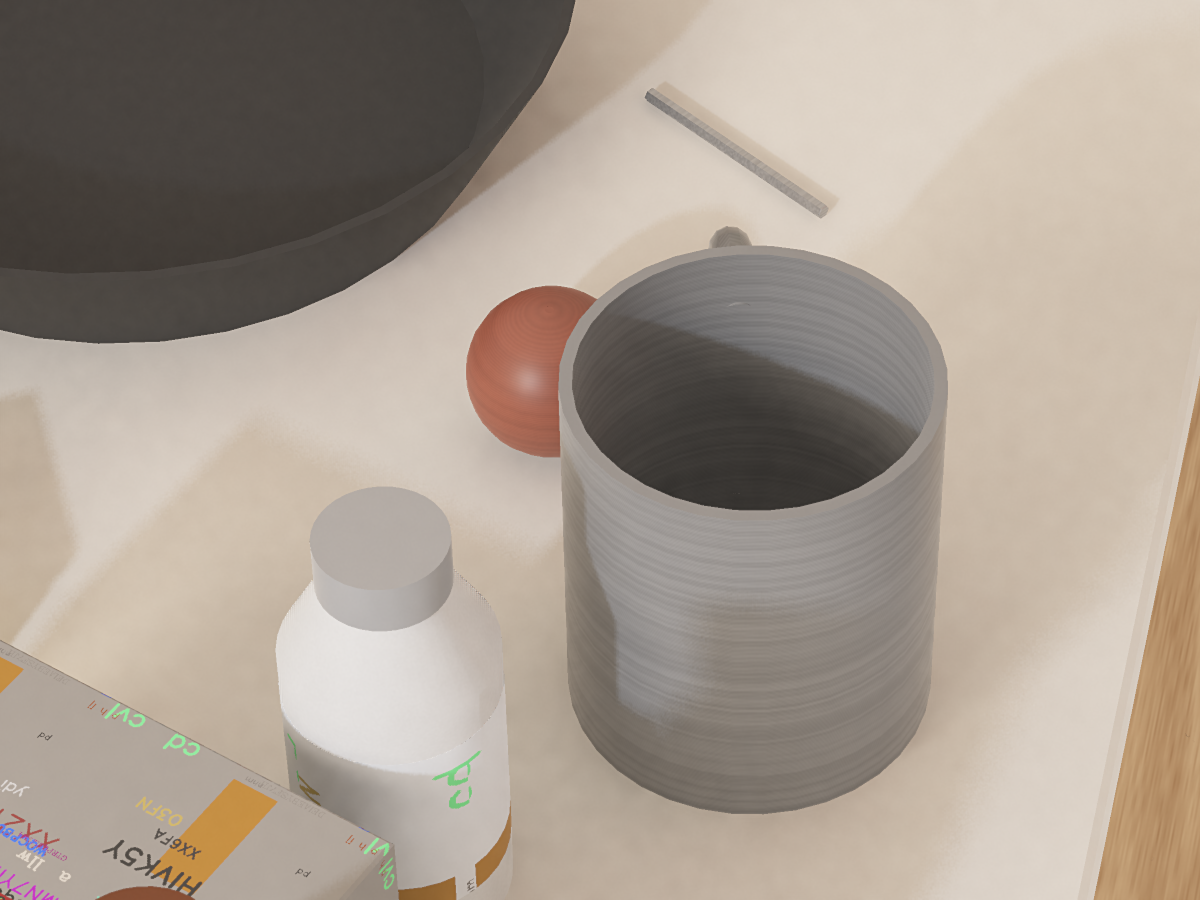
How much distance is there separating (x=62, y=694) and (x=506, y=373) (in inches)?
6.83

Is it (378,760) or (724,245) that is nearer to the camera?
(378,760)

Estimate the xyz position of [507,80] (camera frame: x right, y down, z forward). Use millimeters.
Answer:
(-25, -99, 1147)

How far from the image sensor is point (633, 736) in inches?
38.92

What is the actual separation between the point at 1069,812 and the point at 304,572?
0.198 metres

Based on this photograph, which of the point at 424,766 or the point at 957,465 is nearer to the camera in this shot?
the point at 424,766

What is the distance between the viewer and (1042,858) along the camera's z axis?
0.983 meters

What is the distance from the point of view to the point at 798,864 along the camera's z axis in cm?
98.3

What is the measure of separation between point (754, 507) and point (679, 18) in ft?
0.667

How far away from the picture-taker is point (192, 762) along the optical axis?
0.905 meters

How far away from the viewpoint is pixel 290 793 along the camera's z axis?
2.947 ft

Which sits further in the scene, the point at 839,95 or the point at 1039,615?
the point at 839,95

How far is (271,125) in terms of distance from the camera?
1.157 meters

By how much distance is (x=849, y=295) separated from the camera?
38.54 inches

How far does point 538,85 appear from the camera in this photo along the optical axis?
43.50 inches

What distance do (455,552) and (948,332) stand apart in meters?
0.146

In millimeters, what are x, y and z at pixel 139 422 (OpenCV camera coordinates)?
(-117, -7, 1085)
